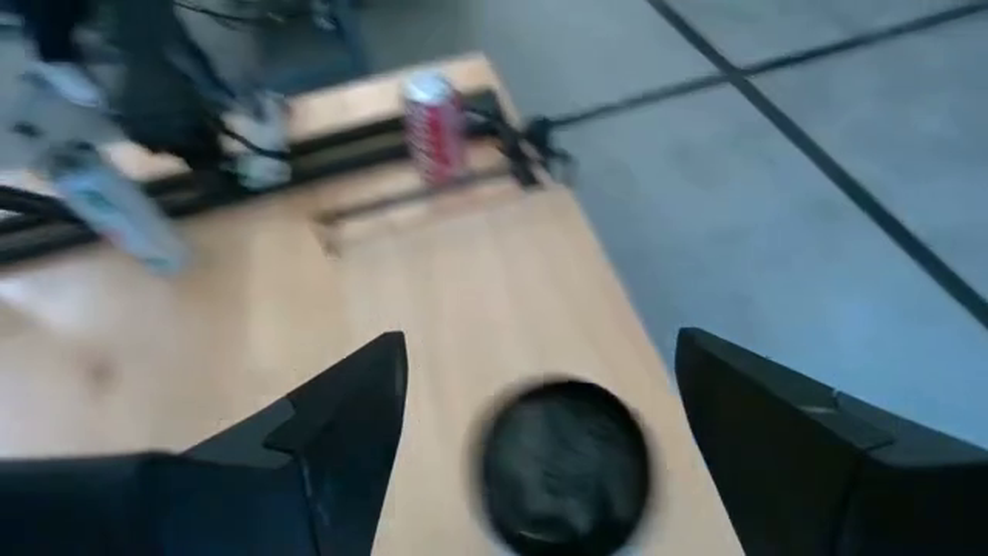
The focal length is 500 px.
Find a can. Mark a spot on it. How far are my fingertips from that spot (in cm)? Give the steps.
Where the fingertips would meet: at (540, 365), depth ≈ 10.9 cm
Can: at (434, 105), depth ≈ 51.0 cm
Ahead = object depth - fingertip depth = 51.0 - 10.9 = 40.1 cm
Right of the fingertips ≈ -6.9 cm
Down from the fingertips ≈ -19.5 cm
Total distance = √(ahead² + right² + down²) = √(40.1² + (-6.9)² + (-19.5)²) = 45.1 cm
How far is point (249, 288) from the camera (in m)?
0.566
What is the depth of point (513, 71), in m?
1.980
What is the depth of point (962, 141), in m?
1.583
